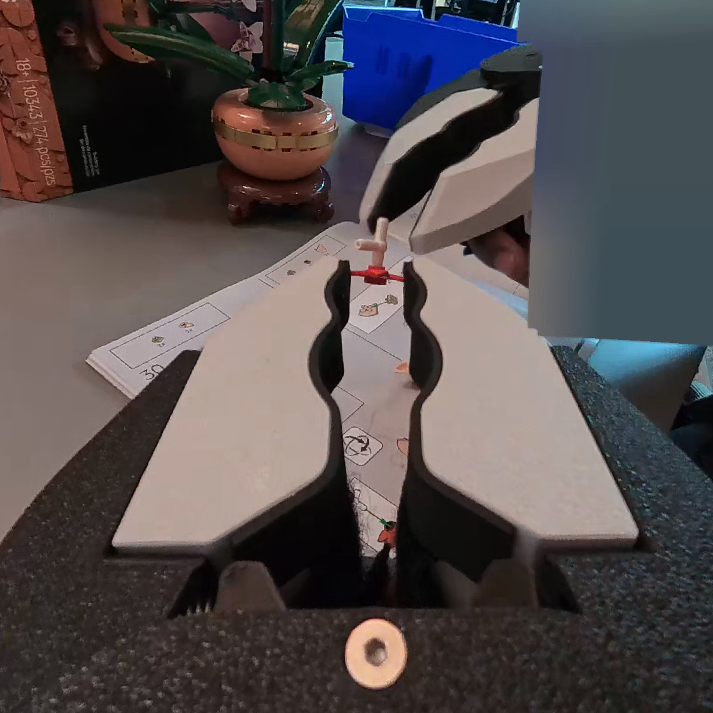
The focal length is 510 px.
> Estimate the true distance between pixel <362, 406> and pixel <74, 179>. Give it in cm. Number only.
26.2
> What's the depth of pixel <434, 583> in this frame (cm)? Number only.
17.2
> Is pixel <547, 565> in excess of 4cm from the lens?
Yes.
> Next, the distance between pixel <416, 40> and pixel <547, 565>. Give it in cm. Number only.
49.1
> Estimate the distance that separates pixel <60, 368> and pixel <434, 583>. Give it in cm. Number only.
17.5
